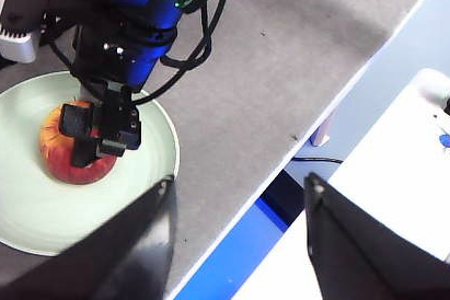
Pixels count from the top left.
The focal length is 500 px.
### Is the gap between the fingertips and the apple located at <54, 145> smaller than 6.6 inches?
no

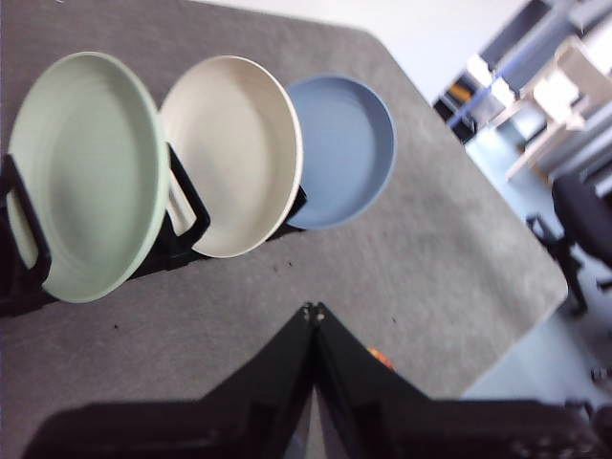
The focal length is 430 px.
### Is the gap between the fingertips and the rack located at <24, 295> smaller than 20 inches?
yes

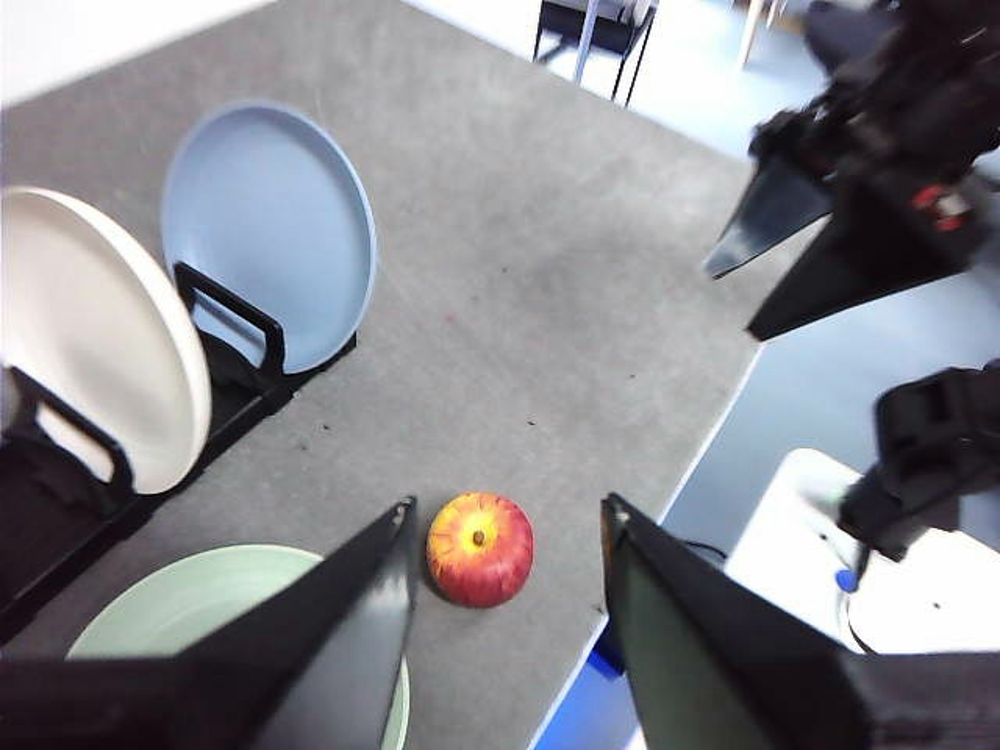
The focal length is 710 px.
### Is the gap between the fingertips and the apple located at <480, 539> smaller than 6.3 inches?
no

